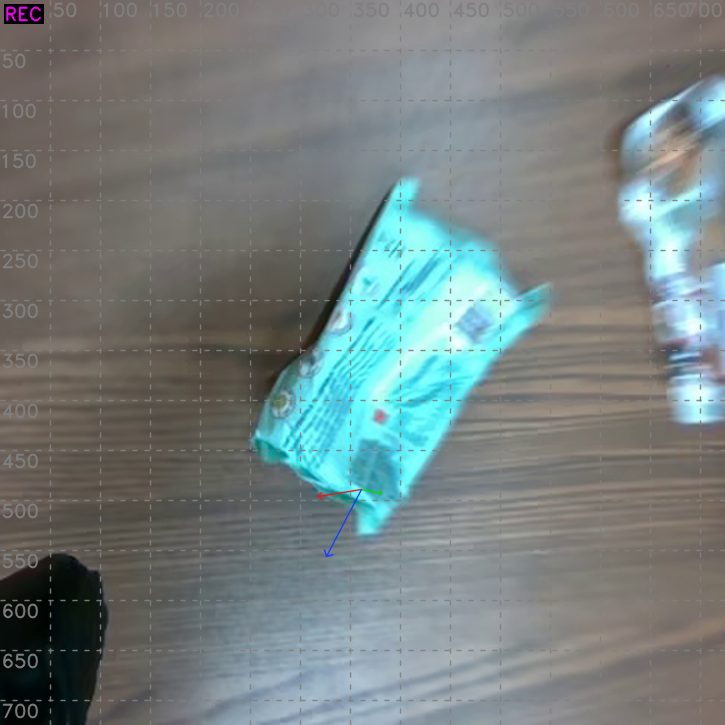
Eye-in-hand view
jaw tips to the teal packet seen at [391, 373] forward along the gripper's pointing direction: 16.4 centimeters.
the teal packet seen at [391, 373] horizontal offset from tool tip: Left 0.7 centimeters.
